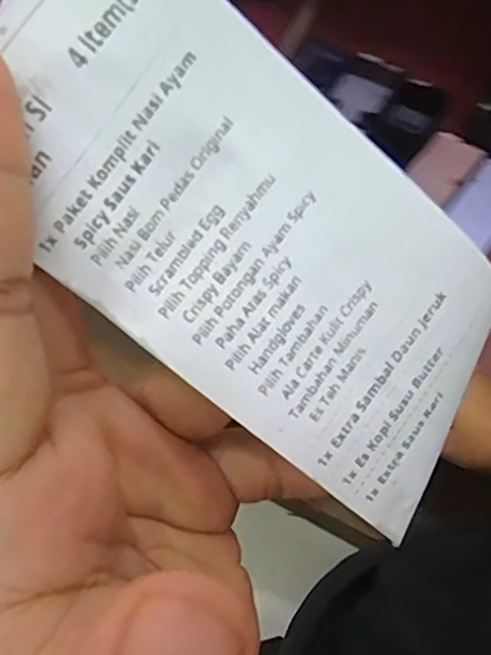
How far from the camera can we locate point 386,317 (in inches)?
4.46

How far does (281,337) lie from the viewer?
0.350 ft

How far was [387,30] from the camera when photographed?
1.15 metres

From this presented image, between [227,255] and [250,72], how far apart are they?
3.1 centimetres

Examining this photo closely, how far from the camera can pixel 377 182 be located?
11.0cm

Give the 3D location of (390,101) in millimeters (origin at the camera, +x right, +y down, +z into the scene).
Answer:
(211, -328, 879)

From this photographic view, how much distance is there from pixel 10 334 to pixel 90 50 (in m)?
0.05

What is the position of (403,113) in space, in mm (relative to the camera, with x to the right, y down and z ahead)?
(228, -309, 871)

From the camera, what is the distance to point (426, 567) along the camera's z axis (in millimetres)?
362

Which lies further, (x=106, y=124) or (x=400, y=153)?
(x=400, y=153)

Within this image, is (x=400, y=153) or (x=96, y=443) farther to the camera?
(x=400, y=153)

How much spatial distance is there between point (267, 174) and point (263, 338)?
0.094 ft

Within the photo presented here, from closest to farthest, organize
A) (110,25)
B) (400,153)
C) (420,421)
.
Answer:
1. (110,25)
2. (420,421)
3. (400,153)

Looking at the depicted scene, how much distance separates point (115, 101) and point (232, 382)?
0.170 feet

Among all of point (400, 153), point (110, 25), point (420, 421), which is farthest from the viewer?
point (400, 153)

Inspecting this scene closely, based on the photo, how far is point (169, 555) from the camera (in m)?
0.12

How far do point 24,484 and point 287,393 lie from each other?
4.7 centimetres

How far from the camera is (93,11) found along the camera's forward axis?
3.92 inches

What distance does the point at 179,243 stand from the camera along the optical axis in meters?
0.10

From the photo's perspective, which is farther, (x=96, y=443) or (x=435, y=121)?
(x=435, y=121)

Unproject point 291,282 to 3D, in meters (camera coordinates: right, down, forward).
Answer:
(0.008, -0.008, 0.107)

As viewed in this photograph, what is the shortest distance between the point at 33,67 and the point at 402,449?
0.10 m

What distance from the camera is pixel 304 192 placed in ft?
0.35
